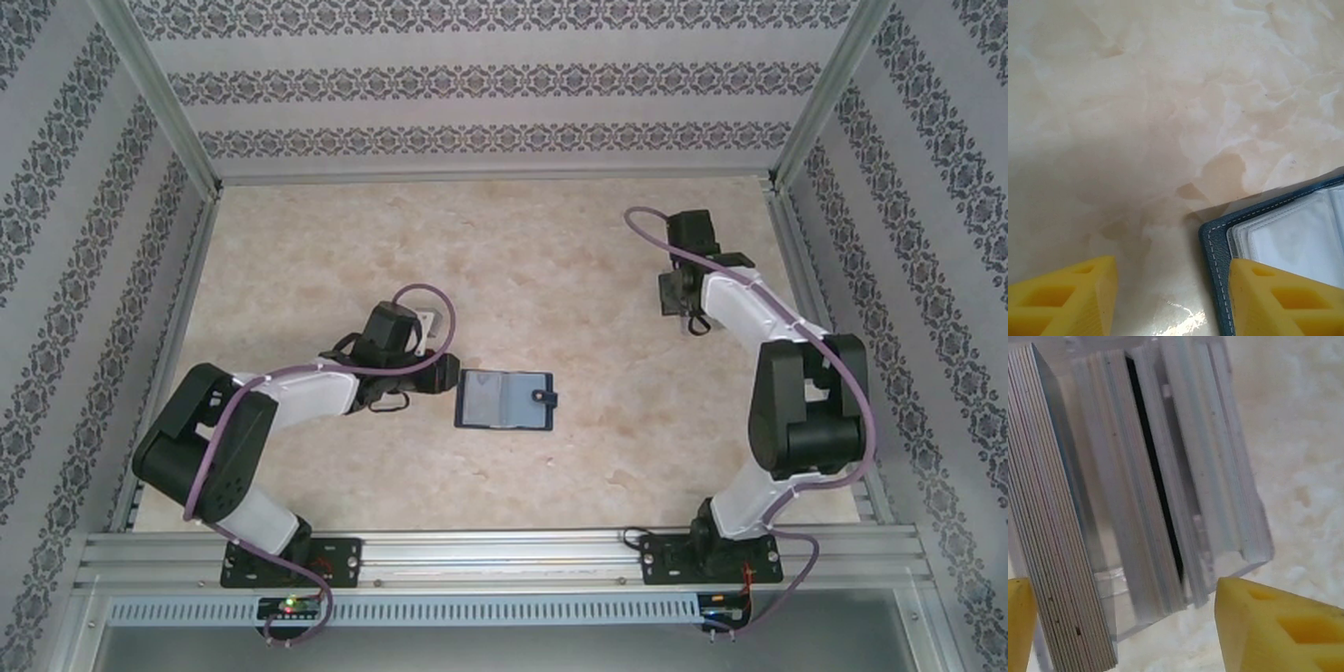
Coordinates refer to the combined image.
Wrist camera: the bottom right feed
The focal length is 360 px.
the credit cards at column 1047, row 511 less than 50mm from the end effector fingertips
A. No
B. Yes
B

